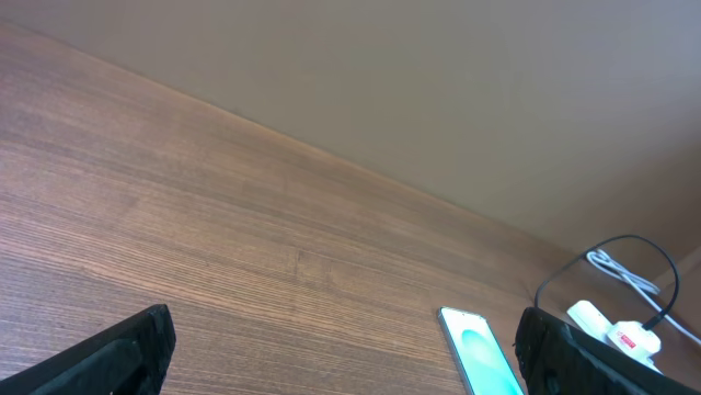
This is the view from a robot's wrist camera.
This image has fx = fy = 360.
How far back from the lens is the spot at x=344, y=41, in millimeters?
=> 539 mm
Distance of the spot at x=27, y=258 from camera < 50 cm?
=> yes
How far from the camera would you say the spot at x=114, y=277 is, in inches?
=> 10.3 in
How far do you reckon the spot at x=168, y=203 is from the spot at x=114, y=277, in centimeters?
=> 10.3 cm
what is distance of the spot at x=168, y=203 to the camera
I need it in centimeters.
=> 35.0 cm
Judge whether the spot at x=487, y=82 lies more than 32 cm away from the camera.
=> yes
